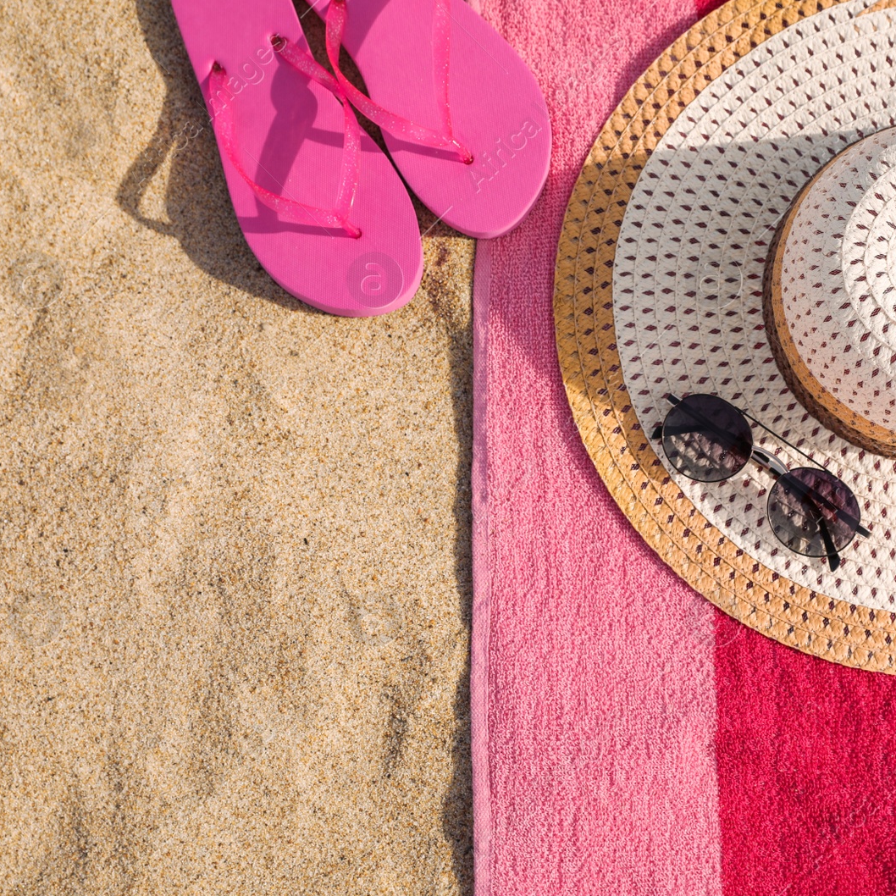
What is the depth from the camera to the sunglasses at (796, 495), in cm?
77.7
